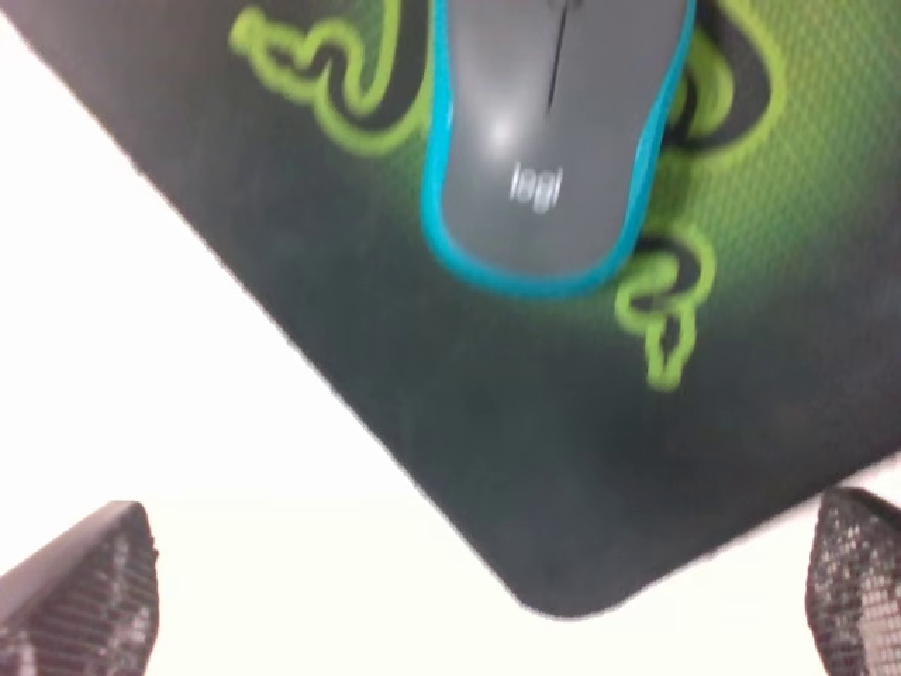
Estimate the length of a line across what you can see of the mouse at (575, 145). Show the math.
Real size ≈ 5.3 cm
Edge pixels: (429, 135), (658, 152)
Size in pixels = √((658 − 429)² + (152 − 135)²) = 230 px
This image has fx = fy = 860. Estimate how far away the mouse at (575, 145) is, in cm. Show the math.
Depth = focal length × real size / size in pixels = 860 × 5.3 / 230 = 19.8 cm
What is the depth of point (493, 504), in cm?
25.8
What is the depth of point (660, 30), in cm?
18.4
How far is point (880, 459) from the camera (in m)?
0.244
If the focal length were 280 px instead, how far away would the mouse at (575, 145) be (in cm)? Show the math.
Depth = focal length × real size / size in pixels = 280 × 5.3 / 230 = 6.5 cm
